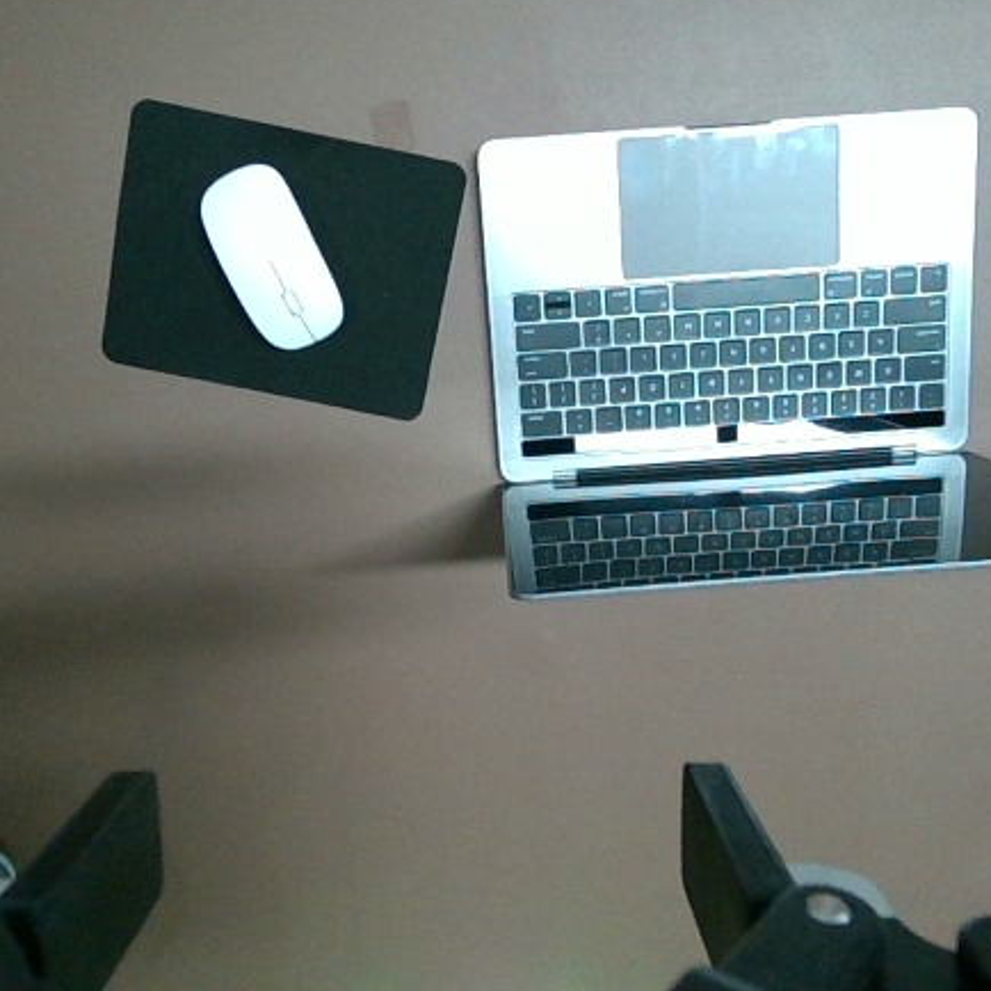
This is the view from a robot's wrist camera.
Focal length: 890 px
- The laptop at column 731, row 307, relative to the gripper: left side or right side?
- right
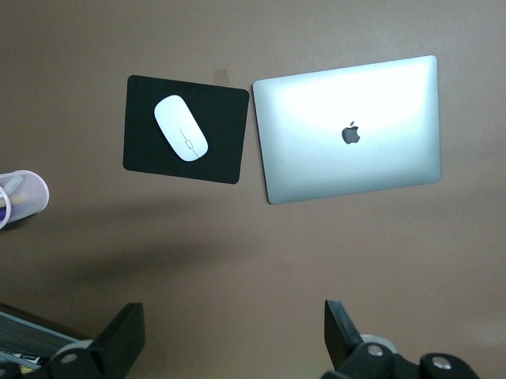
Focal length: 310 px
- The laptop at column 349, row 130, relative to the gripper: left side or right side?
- right
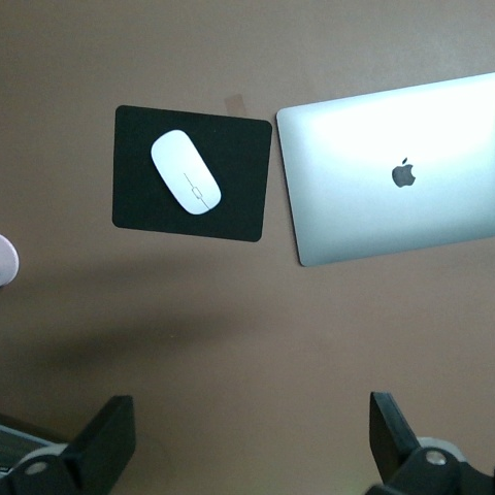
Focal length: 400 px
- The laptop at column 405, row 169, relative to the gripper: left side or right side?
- right
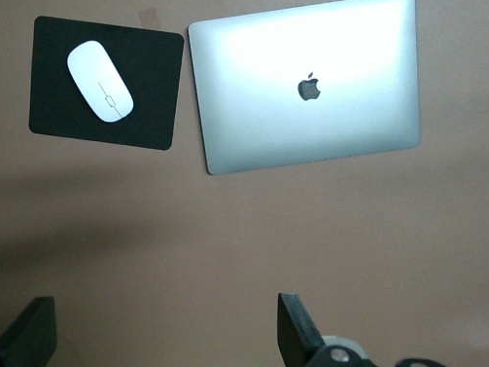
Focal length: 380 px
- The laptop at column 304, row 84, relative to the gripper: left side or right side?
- right
